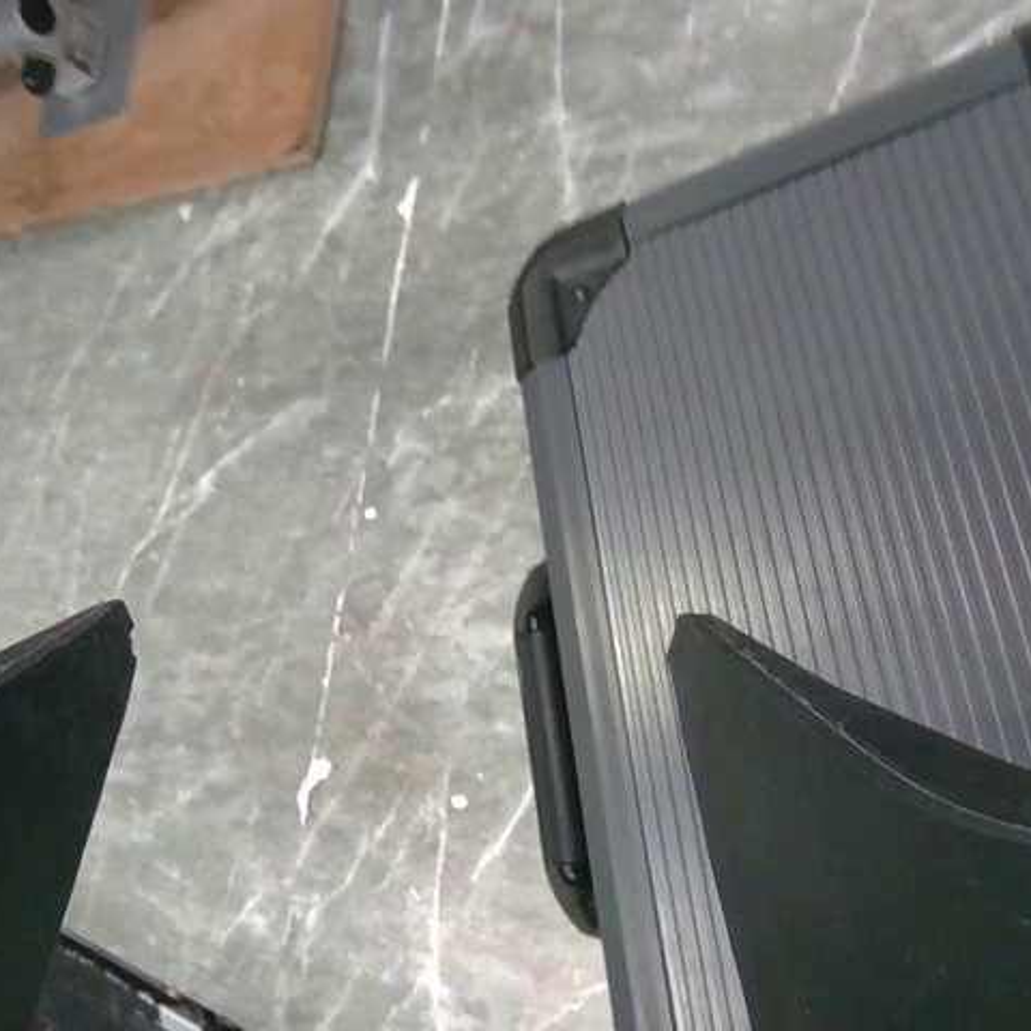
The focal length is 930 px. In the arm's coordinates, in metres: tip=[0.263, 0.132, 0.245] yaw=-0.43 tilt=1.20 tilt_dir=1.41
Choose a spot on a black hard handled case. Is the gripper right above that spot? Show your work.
Black hard handled case: at (967, 430)
Spot straight below the gripper: (788, 694)
Offset right in the image ≈ 0.074 m
Offset up in the image ≈ 0.059 m
Image right, in the arm's axes = (cos(yaw), sin(yaw)) = (cos(-0.43), sin(-0.43)) = (0.909, -0.417)
Image up, in the arm's axes = (-sin(yaw), cos(yaw)) = (0.417, 0.909)
Move = offset right × image right + offset up × image up = 0.074 × (0.909, -0.417) + 0.059 × (0.417, 0.909) = (0.092, 0.023) m
Goal = tip + move = (0.263, 0.132) + (0.092, 0.023) = (0.355, 0.155) m
Distance to move = √(0.092² + 0.023²) = 0.095 m
Lined up (within 0.02 m)? 0.095 ≥ 0.02, so no
